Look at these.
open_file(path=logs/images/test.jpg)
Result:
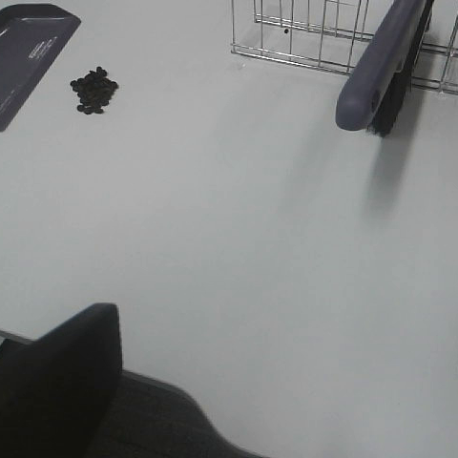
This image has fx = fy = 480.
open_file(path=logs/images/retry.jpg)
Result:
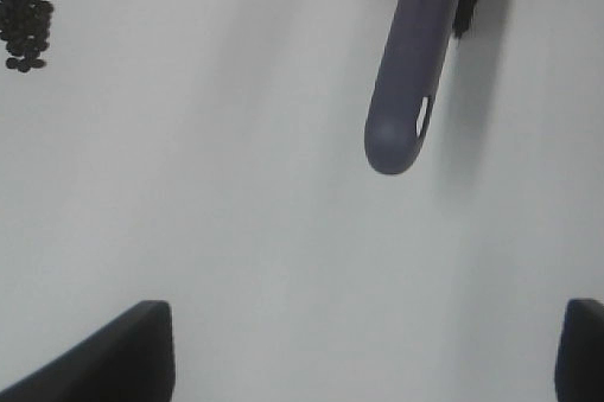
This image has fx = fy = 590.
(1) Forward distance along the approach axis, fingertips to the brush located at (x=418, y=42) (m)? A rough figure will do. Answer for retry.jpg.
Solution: 0.18 meters forward.
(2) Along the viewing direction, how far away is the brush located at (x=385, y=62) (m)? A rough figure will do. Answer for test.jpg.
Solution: Around 0.37 meters.
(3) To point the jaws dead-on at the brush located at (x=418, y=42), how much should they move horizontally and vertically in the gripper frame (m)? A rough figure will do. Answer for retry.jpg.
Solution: 0.03 meters right and 0.04 meters up, then it's aligned.
